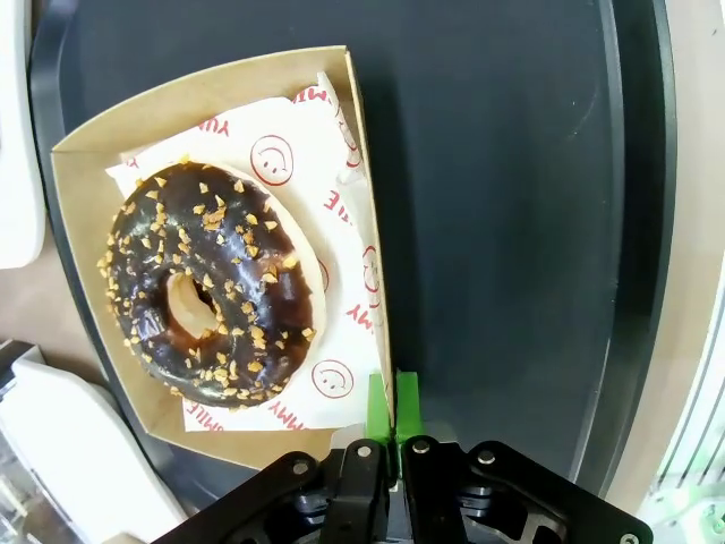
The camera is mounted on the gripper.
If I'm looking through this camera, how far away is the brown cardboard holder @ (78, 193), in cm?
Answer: Looks like 14.0 cm.
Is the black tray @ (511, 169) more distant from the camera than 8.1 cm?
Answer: Yes
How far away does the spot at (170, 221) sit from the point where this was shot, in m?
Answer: The spot at (170, 221) sits about 0.121 m away.
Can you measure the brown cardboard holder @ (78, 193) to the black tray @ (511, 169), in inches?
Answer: Estimated: 6.7 in.
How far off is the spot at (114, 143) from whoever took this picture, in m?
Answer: The camera is 0.137 m from the spot at (114, 143).
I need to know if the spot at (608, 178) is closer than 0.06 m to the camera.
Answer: No
